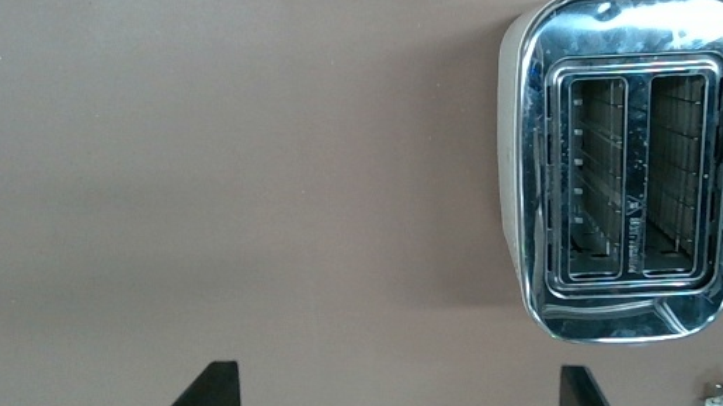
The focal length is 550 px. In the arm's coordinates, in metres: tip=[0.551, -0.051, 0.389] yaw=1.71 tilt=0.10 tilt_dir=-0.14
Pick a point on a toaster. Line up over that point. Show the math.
Toaster: at (633, 163)
Spot straight below the gripper: (436, 156)
Offset right in the image ≈ 0.136 m
Offset up in the image ≈ 0.025 m
Image right, in the arm's axes = (cos(yaw), sin(yaw)) = (cos(1.71), sin(1.71)) = (-0.139, 0.990)
Image up, in the arm's axes = (-sin(yaw), cos(yaw)) = (-0.990, -0.139)
Move = offset right · image right + offset up · image up = 0.136 · (-0.139, 0.990) + 0.025 · (-0.990, -0.139) = (-0.044, 0.131) m
Goal = tip + move = (0.551, -0.051) + (-0.044, 0.131) = (0.507, 0.080) m
Distance to move = √((-0.044)² + 0.131²) = 0.138 m
Lined up to begin with (within 0.02 m)? 0.138 ≥ 0.02, so no
